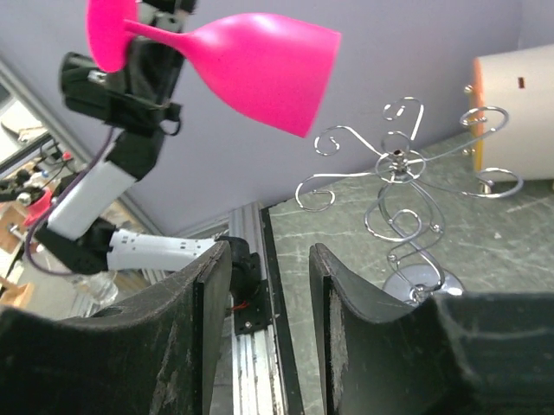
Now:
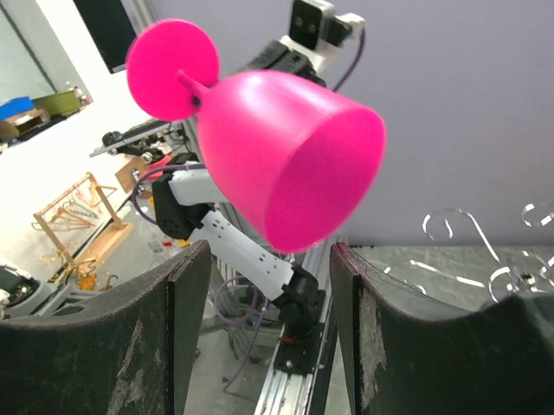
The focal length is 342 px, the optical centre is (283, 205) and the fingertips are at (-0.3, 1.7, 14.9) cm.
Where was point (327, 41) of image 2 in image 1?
[181, 7]
